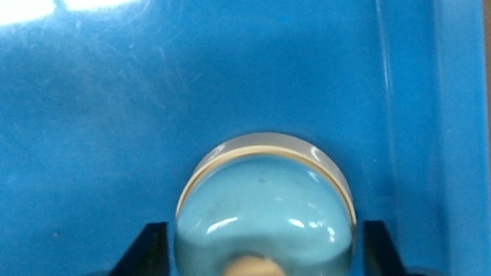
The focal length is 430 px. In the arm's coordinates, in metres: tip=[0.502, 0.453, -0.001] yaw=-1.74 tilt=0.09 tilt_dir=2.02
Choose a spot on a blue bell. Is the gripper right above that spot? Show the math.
Blue bell: pixel (265, 230)
Going straight down, the gripper lands at: (264, 237)
Gap right in the image ≈ 0.005 m
Gap up in the image ≈ 0.021 m
Image right, in the arm's axes = (cos(yaw), sin(yaw)) = (cos(-1.74), sin(-1.74)) = (-0.168, -0.986)
Image up, in the arm's axes = (-sin(yaw), cos(yaw)) = (0.986, -0.168)
Move = gap right · image right + gap up · image up = 0.005 · (-0.168, -0.986) + 0.021 · (0.986, -0.168) = (0.020, -0.008) m
New position = tip + move = (0.502, 0.453) + (0.020, -0.008) = (0.522, 0.445) m
Length of the move = √(0.020² + (-0.008)²) = 0.022 m
Lined up (within 0.02 m)? 0.022 ≥ 0.02, so no
